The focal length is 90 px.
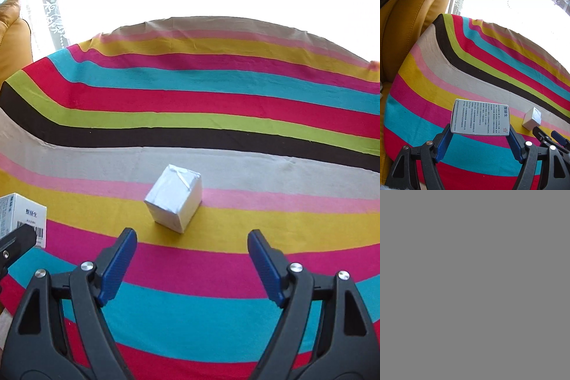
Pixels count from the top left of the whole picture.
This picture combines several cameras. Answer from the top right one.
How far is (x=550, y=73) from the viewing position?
0.34 meters

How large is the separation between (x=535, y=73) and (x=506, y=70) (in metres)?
0.17

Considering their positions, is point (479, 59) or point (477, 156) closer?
point (477, 156)

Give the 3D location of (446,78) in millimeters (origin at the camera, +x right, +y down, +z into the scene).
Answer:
(-71, -43, 217)

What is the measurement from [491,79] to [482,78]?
1.25 inches

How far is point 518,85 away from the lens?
0.28m

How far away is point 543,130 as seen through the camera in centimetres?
19.3

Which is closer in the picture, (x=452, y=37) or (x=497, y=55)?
(x=452, y=37)

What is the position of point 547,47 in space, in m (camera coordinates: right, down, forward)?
(0.394, -0.272, 0.324)

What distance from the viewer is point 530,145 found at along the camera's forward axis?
6.1cm

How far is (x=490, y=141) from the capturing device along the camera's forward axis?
0.514ft

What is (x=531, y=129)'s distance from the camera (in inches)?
6.96

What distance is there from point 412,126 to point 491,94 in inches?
7.87

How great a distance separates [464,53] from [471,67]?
5.7cm

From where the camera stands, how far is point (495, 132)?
3.41 inches

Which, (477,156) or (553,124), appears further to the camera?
(553,124)

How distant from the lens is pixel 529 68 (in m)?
0.35
